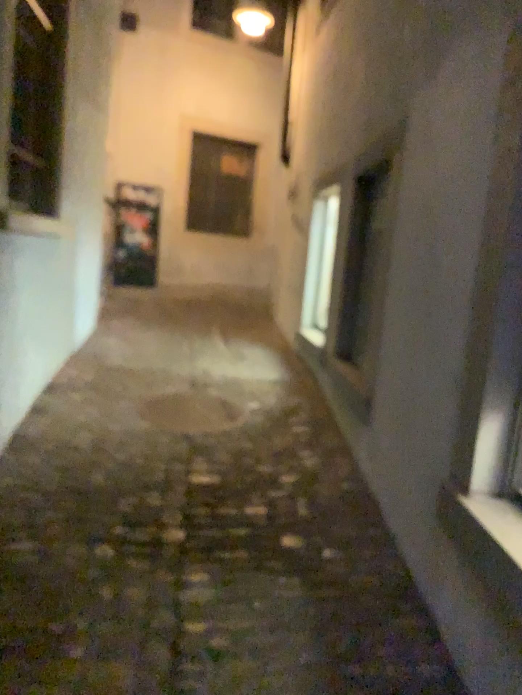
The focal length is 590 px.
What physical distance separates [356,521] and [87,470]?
1.26m

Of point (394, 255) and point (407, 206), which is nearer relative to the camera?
point (407, 206)

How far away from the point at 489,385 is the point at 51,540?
160 centimetres

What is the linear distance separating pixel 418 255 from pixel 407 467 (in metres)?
0.82

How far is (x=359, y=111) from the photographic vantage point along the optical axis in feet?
12.5

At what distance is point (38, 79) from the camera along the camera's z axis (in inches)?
136

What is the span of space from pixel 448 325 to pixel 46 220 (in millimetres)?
2428

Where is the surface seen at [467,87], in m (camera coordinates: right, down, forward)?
(0.68, -0.83, 1.94)

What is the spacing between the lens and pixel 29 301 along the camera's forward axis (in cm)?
326

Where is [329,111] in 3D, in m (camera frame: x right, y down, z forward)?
(0.54, -1.81, 4.68)

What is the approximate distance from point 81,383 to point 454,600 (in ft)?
9.57

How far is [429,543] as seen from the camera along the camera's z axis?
1953 mm

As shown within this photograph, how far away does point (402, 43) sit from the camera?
2.84m

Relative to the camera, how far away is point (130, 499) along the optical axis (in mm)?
2543

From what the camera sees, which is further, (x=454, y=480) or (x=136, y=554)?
(x=136, y=554)

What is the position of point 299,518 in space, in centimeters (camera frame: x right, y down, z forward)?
(16, 75, 250)

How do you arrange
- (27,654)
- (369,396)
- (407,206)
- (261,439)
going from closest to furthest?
(27,654), (407,206), (369,396), (261,439)

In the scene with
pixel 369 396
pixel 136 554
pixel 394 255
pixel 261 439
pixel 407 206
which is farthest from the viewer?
pixel 261 439

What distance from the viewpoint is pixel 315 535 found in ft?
7.81

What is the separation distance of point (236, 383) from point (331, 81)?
2.45 metres

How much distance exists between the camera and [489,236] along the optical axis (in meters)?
1.69

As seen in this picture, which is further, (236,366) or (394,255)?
(236,366)

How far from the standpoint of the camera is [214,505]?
258cm
